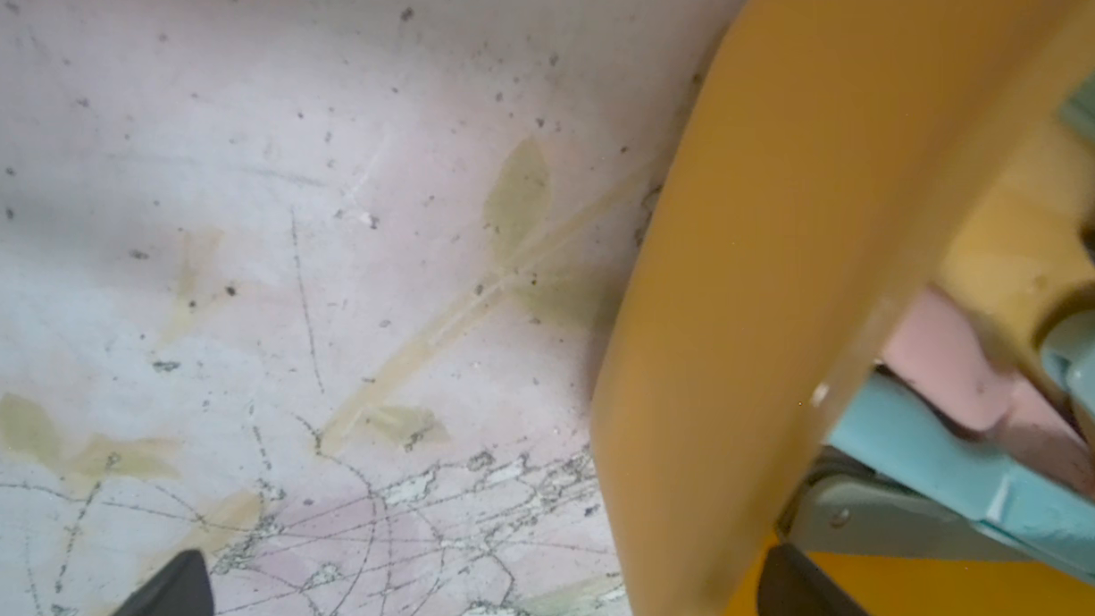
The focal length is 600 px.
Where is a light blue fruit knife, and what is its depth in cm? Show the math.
Position in the image: (888, 433)
Edges: (992, 538), (1031, 471)
Size in pixels = sqrt((1031 - 992)^2 + (538 - 471)^2) = 78 px
True size: about 1.8 cm
Distance from the camera = focal length * true size / size in pixels = 600 * 1.8 / 78 = 13.8 cm
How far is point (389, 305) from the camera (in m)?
0.126
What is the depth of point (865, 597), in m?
0.150
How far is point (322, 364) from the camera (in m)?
0.131
